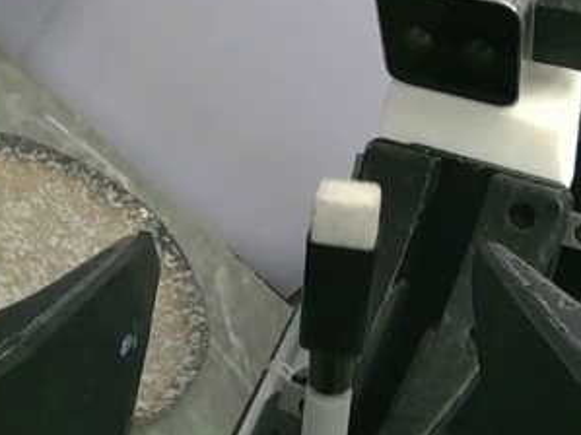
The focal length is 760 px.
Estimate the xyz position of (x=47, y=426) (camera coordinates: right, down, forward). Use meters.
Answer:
(-0.031, 0.026, 0.100)

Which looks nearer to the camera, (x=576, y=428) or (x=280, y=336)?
(x=576, y=428)

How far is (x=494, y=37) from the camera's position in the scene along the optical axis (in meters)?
0.194

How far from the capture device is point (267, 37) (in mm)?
751

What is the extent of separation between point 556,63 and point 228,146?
24.23 inches

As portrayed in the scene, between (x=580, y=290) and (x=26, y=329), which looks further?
(x=580, y=290)

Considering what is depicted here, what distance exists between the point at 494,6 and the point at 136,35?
2.120 ft

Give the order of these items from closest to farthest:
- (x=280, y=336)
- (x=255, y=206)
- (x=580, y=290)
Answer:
(x=580, y=290) → (x=280, y=336) → (x=255, y=206)

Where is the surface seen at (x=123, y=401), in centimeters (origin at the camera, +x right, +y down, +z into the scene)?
(-2.8, 3.0, 13.2)

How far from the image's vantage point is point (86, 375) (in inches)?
4.44

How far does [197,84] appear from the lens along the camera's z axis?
78.7 cm

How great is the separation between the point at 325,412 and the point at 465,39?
0.109 metres

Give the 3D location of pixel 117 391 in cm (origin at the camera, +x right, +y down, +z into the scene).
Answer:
(-2.8, 2.8, 12.8)

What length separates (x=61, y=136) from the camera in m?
0.728

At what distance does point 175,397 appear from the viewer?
572 mm

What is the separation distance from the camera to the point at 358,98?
0.752m

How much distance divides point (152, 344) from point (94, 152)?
0.232m

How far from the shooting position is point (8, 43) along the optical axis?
820mm

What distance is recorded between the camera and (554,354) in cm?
9.0

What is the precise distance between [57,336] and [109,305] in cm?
2.1

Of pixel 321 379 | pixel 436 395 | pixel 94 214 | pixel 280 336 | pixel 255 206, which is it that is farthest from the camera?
pixel 255 206

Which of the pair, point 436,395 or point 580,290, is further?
point 580,290

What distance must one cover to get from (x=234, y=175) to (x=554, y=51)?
24.72 inches
